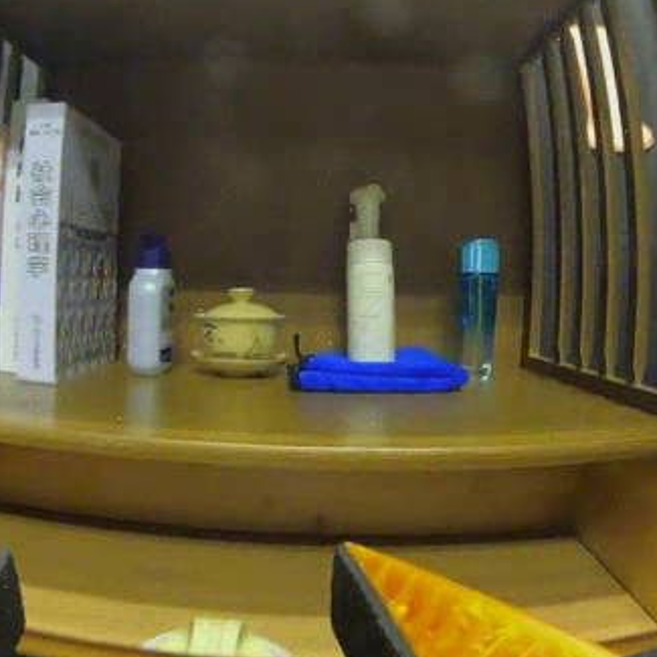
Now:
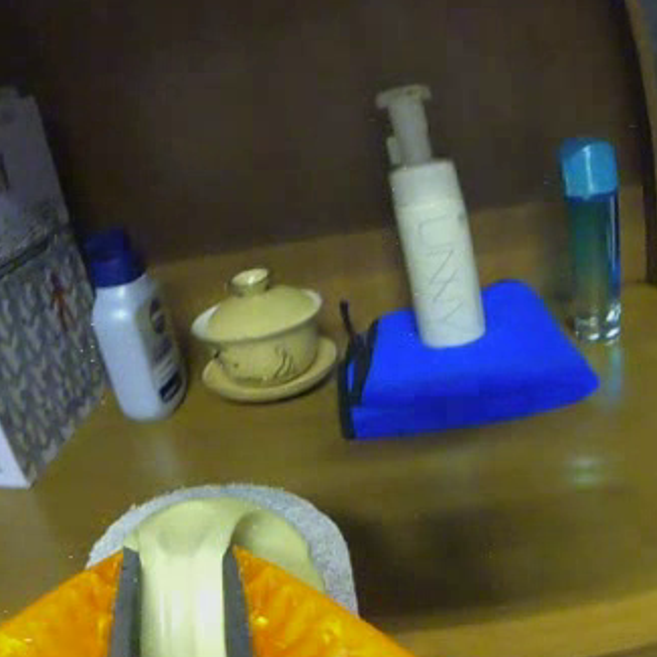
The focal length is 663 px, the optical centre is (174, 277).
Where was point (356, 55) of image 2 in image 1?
[344, 170]
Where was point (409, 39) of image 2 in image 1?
[382, 167]
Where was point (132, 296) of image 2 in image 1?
[159, 278]
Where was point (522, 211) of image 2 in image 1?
[434, 301]
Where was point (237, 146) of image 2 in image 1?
[247, 214]
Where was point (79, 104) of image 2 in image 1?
[147, 161]
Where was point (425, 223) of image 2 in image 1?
[365, 275]
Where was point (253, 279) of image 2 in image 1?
[242, 292]
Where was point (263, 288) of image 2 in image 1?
[248, 299]
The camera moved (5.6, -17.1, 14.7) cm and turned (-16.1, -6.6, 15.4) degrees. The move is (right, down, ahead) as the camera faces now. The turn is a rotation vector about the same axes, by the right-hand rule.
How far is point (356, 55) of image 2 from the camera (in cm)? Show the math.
Same point in image 1: (344, 170)
Lens distortion: too large to triangulate
Estimated depth ≈ 41.5 cm
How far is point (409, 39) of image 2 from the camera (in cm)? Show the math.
Same point in image 1: (382, 167)
Lens distortion: too large to triangulate
Estimated depth ≈ 40.2 cm
